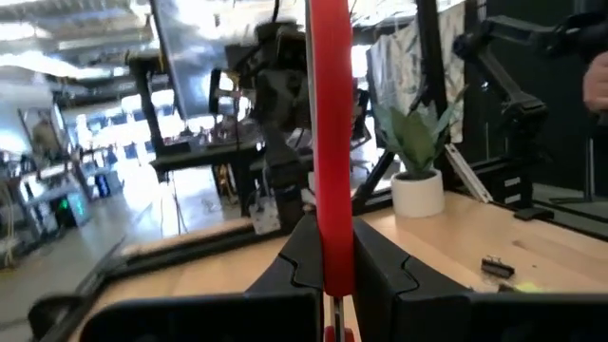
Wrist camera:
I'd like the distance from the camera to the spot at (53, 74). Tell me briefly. It's roughly 3.94 m from the lens.
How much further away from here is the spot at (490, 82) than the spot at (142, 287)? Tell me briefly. Just about 0.28 m.
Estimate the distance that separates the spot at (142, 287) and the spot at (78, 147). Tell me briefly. 4.60 m or so.
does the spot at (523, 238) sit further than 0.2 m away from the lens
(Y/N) Y
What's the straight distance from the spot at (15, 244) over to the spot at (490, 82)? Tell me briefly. Approximately 4.24 m.
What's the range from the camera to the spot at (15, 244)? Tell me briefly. I'd say 3.09 m.
